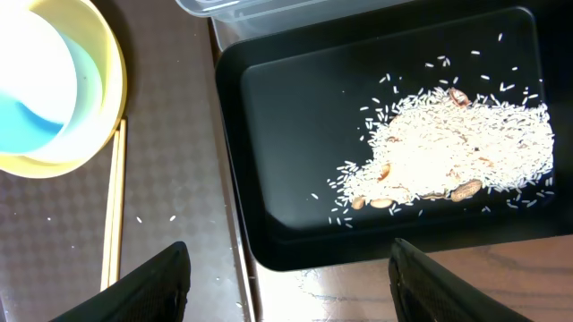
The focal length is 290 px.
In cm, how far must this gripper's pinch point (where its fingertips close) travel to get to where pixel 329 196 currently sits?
17.5

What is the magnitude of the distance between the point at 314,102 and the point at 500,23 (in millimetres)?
162

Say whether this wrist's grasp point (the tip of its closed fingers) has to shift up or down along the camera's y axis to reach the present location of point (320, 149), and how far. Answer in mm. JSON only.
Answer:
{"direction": "up", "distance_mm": 44}

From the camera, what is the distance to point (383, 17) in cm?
21.9

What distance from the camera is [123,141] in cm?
28.1

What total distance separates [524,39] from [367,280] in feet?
0.801

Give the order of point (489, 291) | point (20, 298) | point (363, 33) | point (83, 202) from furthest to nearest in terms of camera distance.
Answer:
point (20, 298) → point (83, 202) → point (489, 291) → point (363, 33)

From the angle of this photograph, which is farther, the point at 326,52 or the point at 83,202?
the point at 83,202

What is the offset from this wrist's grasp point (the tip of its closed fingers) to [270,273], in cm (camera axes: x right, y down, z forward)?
(-1.2, 7.5, 18.6)

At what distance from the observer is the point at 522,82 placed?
23.7 cm

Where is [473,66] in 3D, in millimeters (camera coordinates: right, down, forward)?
(158, -78, 240)

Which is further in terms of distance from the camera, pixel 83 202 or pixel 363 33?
pixel 83 202

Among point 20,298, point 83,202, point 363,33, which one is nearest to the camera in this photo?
point 363,33

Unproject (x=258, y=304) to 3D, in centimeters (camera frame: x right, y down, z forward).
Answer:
(-2.5, 14.3, 28.6)

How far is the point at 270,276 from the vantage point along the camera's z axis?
28.1cm

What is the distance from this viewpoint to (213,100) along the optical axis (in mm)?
268

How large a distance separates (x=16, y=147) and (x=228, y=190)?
0.630 ft

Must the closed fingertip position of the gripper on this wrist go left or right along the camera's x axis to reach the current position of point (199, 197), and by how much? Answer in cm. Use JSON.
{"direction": "left", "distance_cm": 8.1}

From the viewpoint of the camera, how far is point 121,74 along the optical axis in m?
0.265

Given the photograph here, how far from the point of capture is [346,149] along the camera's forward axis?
10.18 inches

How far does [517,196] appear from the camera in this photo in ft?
0.809

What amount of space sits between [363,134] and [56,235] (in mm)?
328

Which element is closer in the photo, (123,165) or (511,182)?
(511,182)

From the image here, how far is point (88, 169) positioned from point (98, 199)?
3.1 cm

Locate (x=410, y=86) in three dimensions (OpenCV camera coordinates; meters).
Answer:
(0.108, -0.063, 0.247)

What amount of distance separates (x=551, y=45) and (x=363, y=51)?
14.3 centimetres

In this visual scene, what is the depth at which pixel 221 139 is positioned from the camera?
10.68 inches
